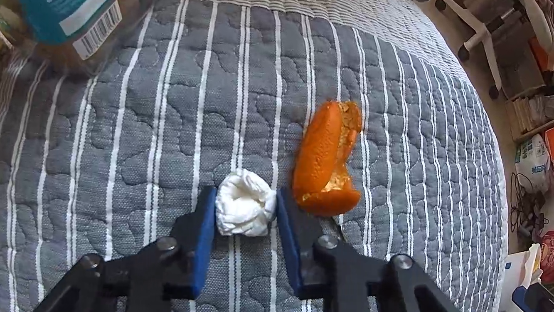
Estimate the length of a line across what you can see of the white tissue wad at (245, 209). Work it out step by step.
Actual size ≈ 3.2 cm
Endpoints: (244, 235), (247, 169)
Size in pixels = √((247 − 244)² + (235 − 169)²) = 66 px
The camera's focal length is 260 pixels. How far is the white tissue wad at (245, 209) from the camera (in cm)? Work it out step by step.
Distance from the camera = focal length × actual size ÷ size in pixels = 260 × 3.2 ÷ 66 = 12.6 cm
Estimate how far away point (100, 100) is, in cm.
12.2
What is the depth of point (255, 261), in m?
0.12
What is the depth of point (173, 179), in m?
0.12
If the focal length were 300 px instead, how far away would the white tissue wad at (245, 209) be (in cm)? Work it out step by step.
Distance from the camera = focal length × actual size ÷ size in pixels = 300 × 3.2 ÷ 66 = 14.5 cm
